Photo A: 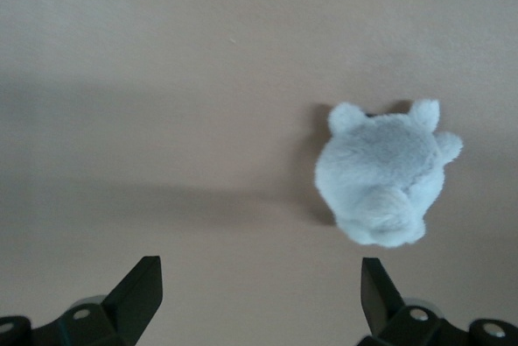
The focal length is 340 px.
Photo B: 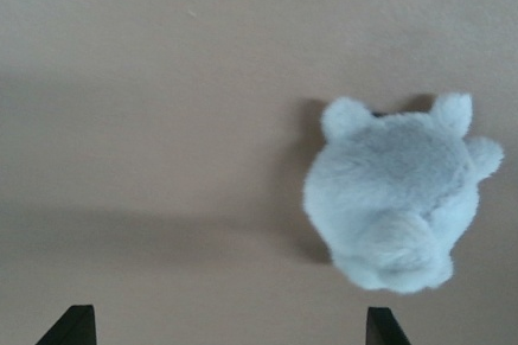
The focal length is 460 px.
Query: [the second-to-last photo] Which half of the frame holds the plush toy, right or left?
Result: right
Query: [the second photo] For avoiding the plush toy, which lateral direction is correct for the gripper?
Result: left
